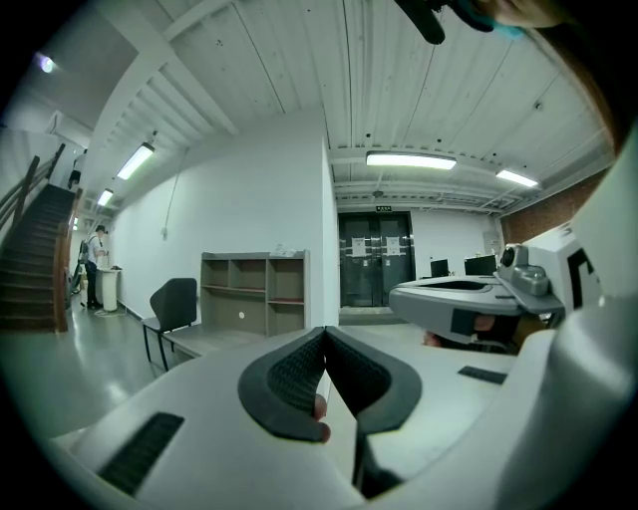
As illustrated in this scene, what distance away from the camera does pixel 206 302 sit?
1.034 metres

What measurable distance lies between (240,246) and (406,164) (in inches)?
77.73

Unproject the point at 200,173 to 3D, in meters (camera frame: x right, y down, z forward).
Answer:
(-1.357, -0.910, 1.331)

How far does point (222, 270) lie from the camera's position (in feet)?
3.657

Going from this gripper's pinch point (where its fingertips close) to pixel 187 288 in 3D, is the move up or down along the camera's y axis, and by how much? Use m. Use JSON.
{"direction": "down", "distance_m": 0.230}

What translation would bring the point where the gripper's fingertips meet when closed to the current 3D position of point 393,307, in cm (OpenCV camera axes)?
(5.6, -0.6, 0.9)

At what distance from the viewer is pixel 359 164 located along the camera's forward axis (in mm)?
2195

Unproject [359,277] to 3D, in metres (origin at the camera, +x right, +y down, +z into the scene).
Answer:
(0.949, 0.581, 3.541)

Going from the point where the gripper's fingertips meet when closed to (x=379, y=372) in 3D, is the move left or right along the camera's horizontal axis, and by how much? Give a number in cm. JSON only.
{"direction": "right", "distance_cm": 1.8}

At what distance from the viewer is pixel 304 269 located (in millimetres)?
889

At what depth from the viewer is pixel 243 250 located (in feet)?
3.660

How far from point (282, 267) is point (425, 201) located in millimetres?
3620

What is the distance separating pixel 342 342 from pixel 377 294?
3740 millimetres

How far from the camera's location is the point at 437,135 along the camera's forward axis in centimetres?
136.5

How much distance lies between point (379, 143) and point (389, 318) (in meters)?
3.164

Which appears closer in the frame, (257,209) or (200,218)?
(257,209)

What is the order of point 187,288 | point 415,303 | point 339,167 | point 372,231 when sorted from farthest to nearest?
point 372,231 → point 339,167 → point 187,288 → point 415,303

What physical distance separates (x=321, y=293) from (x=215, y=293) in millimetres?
900

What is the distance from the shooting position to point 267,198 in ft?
3.711

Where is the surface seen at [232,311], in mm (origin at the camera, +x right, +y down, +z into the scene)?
(-700, 466, 1066)

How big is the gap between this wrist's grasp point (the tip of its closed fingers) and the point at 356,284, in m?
3.599

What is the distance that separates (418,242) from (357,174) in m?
2.273

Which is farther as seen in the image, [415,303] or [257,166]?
[257,166]

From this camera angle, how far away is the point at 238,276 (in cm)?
105.7

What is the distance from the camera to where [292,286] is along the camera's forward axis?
3.331 feet

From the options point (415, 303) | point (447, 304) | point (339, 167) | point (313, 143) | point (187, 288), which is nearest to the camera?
point (447, 304)
